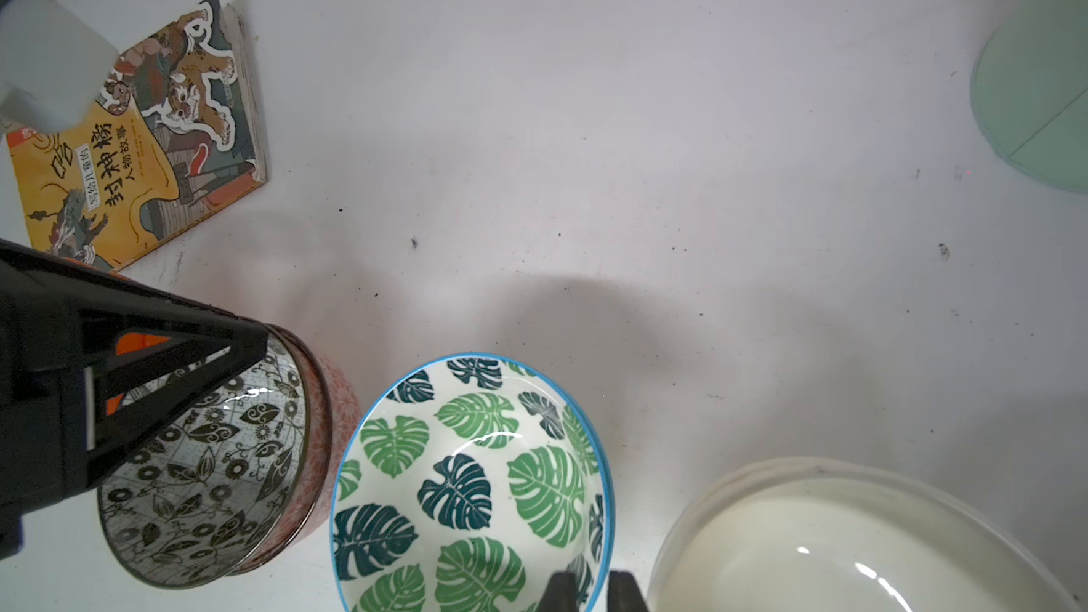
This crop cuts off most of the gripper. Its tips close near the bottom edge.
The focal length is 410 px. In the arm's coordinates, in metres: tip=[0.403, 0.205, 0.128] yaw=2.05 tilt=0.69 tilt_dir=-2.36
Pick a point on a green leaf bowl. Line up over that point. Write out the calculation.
Green leaf bowl: at (475, 482)
Spot straight below the gripper: (640, 513)
Offset right in the image ≈ -0.082 m
Offset up in the image ≈ 0.013 m
Image right, in the arm's axes = (cos(yaw), sin(yaw)) = (cos(2.05), sin(2.05)) = (-0.461, 0.887)
Image up, in the arm's axes = (-sin(yaw), cos(yaw)) = (-0.887, -0.461)
Move = offset right × image right + offset up × image up = -0.082 × (-0.461, 0.887) + 0.013 × (-0.887, -0.461) = (0.026, -0.079) m
Target = tip + move = (0.403, 0.205) + (0.026, -0.079) = (0.429, 0.126) m
Length of the move = √(0.026² + (-0.079)²) = 0.083 m
Lined up before moving (within 0.02 m)? 0.083 ≥ 0.02, so no
